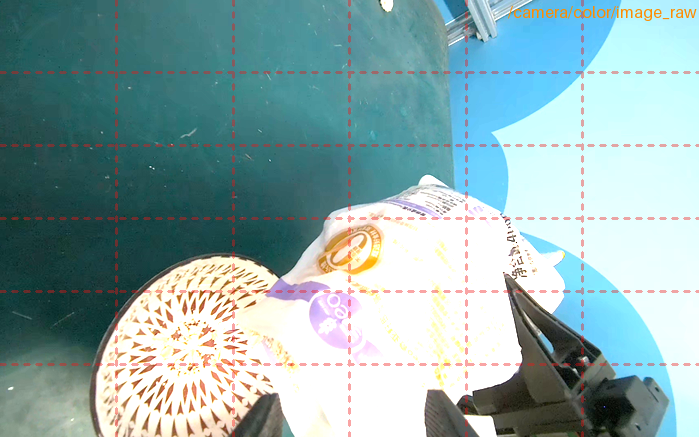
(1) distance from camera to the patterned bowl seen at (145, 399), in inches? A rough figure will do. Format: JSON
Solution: {"result_in": 6}
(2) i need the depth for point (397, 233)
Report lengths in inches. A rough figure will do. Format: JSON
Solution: {"result_in": 6}
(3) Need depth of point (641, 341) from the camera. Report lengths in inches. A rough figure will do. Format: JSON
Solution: {"result_in": 19}
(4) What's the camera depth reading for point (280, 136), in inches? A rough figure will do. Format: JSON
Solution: {"result_in": 11}
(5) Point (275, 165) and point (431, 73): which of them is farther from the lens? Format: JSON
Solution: {"result": "point (431, 73)"}
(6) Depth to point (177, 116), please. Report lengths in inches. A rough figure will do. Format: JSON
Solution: {"result_in": 8}
